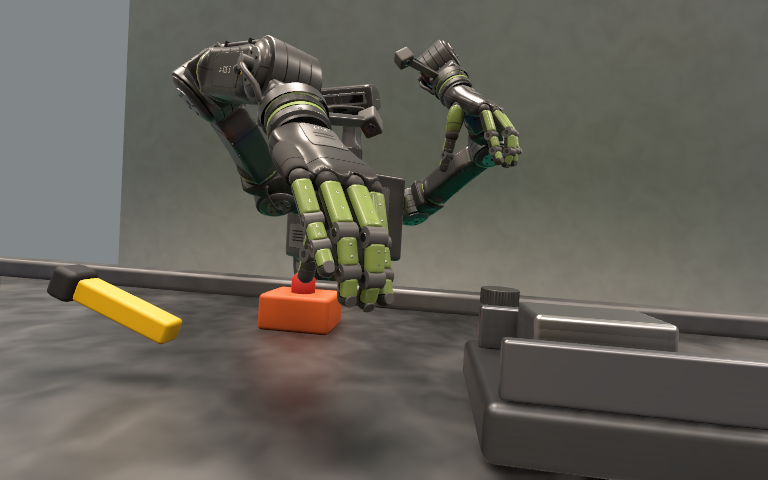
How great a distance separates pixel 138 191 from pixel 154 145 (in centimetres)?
94.3

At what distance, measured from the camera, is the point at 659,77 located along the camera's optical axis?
6172 millimetres

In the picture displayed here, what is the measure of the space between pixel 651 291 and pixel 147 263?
29.637 ft

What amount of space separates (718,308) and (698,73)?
378.1 cm

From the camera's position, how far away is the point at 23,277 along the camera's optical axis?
811mm

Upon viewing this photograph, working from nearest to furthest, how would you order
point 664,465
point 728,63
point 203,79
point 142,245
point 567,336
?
1. point 664,465
2. point 567,336
3. point 203,79
4. point 728,63
5. point 142,245

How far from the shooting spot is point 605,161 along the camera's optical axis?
6.293m

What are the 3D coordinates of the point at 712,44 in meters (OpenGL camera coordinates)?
(5.235, 3.115, -6.067)

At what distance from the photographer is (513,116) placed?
6.468 meters

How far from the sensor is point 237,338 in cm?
47.7

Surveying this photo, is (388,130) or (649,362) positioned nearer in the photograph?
(649,362)

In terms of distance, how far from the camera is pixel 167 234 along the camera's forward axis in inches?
287.57

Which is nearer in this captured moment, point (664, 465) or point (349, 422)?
point (664, 465)

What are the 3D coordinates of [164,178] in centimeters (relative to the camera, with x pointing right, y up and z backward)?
(-420.6, 117.8, -729.6)

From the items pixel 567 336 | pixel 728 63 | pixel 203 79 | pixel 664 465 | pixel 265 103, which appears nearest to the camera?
pixel 664 465

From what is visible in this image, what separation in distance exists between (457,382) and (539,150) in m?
6.766

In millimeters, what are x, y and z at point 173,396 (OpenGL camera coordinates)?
(-172, -128, -311)

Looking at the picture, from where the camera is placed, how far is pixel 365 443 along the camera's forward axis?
259 millimetres

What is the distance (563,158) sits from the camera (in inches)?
251.01

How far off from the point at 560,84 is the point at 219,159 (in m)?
6.187

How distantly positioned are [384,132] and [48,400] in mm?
6774

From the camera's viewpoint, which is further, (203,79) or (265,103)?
(203,79)

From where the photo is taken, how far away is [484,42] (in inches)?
256.35
